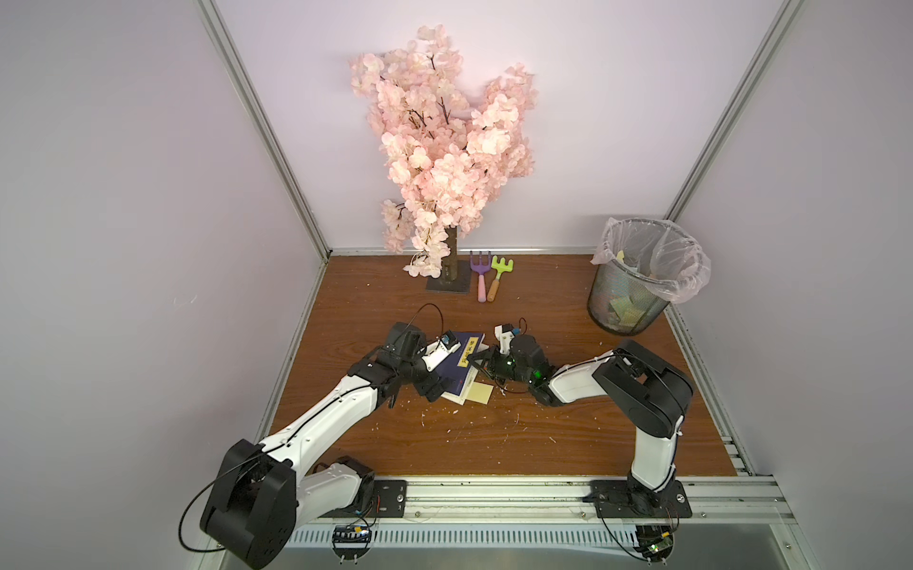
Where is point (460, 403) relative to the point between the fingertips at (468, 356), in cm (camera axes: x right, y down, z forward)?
-2.0, 11.3, -2.7
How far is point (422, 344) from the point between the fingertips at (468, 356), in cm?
16.9
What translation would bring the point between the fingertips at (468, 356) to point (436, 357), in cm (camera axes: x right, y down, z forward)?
-6.9, -3.3, -16.0
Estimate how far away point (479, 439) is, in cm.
83.6
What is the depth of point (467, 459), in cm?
80.5
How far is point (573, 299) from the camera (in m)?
1.106
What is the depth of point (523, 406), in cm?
88.6
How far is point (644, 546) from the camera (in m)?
0.713
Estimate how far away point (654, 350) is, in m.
0.985
